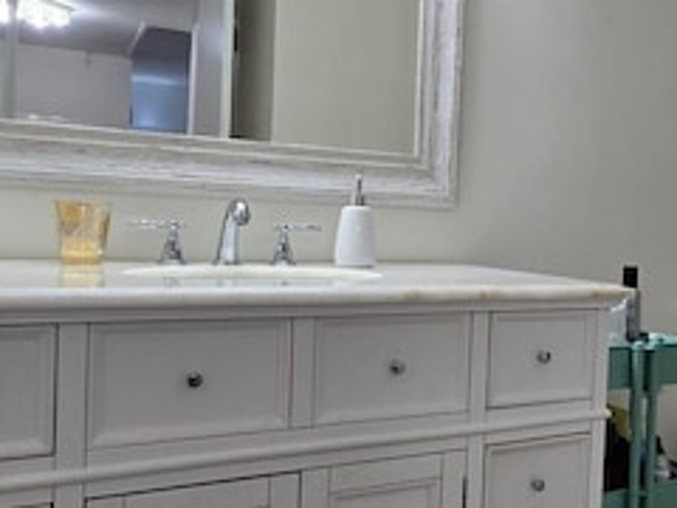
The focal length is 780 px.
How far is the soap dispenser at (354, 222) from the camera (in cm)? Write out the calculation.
Edges: (357, 175), (357, 269)
Real span ≈ 18.5 cm
Span in the image = 269 - 175 = 94 px
Depth = focal length · real span / span in the image = 780 · 18.5 / 94 = 153.5 cm
